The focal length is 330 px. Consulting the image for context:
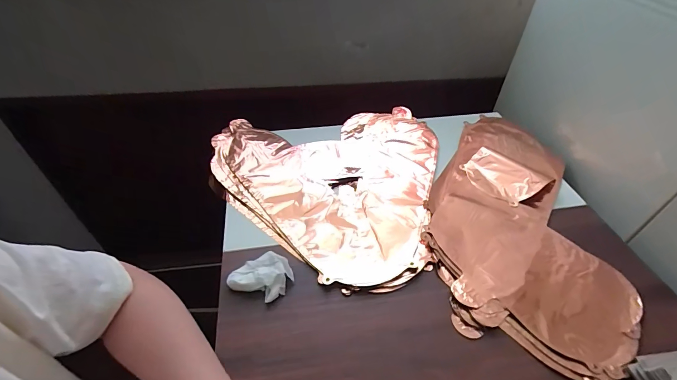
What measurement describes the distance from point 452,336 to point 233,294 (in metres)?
0.27

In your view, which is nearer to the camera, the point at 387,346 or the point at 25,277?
the point at 25,277

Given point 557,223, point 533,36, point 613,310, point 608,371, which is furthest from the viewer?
point 533,36

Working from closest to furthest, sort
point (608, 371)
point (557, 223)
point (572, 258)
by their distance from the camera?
1. point (608, 371)
2. point (572, 258)
3. point (557, 223)

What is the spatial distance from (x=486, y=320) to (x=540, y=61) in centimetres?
74.9

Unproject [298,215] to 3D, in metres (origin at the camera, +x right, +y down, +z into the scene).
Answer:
(-0.060, 0.038, 0.492)

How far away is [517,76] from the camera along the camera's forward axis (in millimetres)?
868

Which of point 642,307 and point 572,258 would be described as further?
point 572,258

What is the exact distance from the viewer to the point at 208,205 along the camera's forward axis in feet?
3.70

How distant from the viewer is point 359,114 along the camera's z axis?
71.5 cm

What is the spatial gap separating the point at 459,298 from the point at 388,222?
0.14 m

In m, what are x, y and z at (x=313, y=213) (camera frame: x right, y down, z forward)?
(-0.037, 0.035, 0.497)

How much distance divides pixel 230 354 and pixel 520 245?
0.41 metres

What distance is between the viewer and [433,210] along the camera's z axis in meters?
0.52

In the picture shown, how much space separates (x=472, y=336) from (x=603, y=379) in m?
0.13

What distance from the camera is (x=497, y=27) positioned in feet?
3.50

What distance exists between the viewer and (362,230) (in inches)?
19.04

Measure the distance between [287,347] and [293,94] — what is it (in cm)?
66.9

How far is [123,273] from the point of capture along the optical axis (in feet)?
1.05

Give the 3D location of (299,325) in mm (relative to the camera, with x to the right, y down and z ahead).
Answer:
(-46, 158, 387)

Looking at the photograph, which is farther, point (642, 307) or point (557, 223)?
point (557, 223)

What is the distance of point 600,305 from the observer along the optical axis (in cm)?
40.9

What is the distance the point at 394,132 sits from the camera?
2.245 ft
